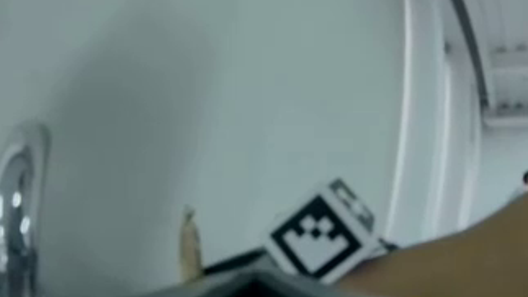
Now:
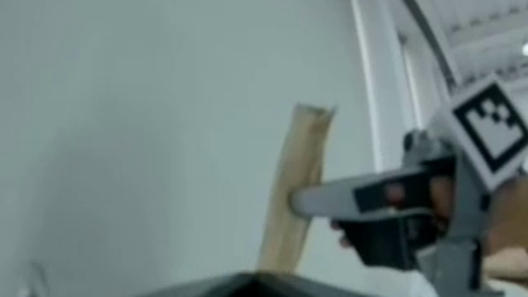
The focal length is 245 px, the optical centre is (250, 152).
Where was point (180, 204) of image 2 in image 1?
[204, 149]
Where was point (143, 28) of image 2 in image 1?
out of view
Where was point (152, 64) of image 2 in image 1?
[202, 4]
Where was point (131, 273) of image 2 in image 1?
[140, 208]
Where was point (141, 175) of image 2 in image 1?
[171, 110]
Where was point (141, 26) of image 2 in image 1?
out of view
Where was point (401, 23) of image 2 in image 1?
[449, 31]
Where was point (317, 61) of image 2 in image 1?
[362, 45]
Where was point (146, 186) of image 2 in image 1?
[173, 122]
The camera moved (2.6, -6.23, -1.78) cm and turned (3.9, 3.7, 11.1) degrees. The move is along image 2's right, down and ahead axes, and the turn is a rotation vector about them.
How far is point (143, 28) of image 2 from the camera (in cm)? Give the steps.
Same point in image 1: out of view, so can't triangulate
Depth by eye ≈ 49.8 cm
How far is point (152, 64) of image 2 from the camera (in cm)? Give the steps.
Same point in image 1: (202, 4)
Lens distortion: too large to triangulate
Depth by eye ≈ 50.5 cm
